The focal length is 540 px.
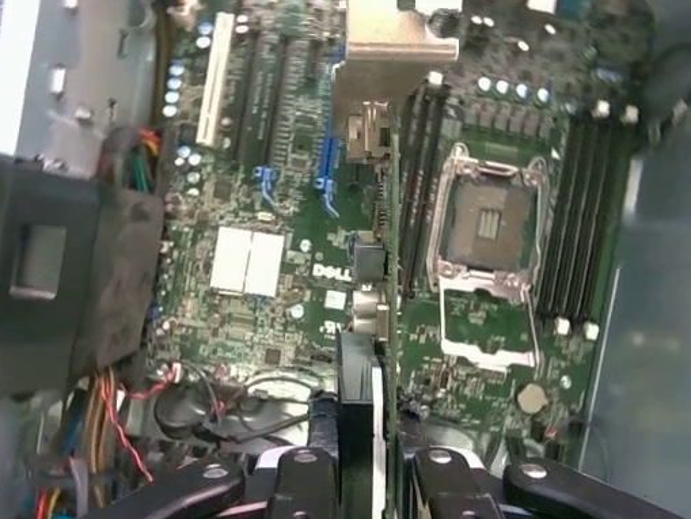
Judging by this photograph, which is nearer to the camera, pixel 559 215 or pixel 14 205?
pixel 14 205

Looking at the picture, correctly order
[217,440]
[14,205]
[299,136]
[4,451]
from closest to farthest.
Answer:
[14,205]
[4,451]
[217,440]
[299,136]

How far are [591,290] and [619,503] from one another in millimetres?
307

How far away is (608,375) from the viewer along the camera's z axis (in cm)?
35.7

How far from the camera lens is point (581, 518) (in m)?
0.09

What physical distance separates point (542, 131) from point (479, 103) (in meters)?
0.05

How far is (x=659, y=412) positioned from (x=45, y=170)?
0.34 meters

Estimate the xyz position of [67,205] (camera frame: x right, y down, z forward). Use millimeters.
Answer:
(-122, -24, 231)

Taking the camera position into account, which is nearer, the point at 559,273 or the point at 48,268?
the point at 48,268

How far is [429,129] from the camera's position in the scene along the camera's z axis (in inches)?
14.27

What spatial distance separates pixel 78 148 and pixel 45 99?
38 millimetres

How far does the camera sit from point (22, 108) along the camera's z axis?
8.38 inches

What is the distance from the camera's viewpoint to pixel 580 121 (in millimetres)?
366

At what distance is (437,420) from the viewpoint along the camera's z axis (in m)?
0.37

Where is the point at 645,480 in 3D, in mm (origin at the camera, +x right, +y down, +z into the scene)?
(168, 123, 300)

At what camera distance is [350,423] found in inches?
5.27

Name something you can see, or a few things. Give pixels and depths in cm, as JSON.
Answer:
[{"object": "graphics card", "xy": [359, 450], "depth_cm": 13.2}, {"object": "motherboard", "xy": [273, 260], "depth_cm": 35.6}]

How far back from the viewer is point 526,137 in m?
0.37
